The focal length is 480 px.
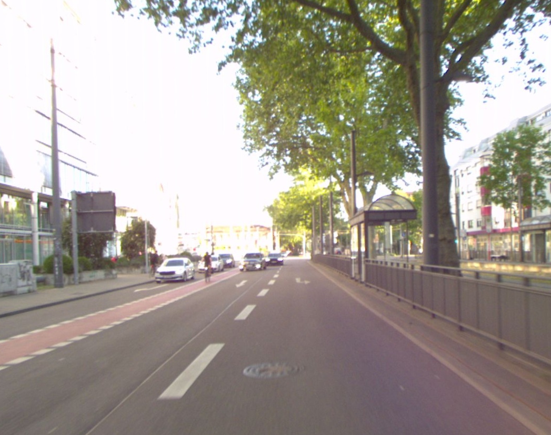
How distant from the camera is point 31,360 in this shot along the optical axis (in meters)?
8.33

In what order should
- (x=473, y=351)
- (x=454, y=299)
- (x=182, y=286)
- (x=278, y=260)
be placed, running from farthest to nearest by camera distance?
(x=278, y=260)
(x=182, y=286)
(x=454, y=299)
(x=473, y=351)

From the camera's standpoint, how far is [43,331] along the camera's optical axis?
38.6 feet

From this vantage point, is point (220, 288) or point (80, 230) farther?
point (80, 230)

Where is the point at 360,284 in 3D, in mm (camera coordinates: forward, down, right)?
(17667, 2566, 3191)

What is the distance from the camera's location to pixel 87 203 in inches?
1023

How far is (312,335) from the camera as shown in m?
9.27

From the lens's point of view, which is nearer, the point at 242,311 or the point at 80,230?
the point at 242,311

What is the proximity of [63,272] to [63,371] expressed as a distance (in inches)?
748

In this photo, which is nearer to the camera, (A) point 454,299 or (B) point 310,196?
(A) point 454,299

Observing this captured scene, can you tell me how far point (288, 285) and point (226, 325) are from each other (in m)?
11.9

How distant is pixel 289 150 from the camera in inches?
1518

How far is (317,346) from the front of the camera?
802cm

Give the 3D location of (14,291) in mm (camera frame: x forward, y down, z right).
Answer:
(19558, 3042, -10520)

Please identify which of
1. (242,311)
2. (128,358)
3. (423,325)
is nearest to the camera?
(128,358)

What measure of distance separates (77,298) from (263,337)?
13.1 metres

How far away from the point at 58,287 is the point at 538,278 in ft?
74.3

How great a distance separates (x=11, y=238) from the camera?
37.3m

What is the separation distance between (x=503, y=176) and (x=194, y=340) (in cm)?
3308

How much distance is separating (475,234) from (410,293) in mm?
67628

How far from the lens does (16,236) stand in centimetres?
3835

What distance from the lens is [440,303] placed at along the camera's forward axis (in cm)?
788

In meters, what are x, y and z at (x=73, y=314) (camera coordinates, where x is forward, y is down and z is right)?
(15.05, 3.08, -6.31)
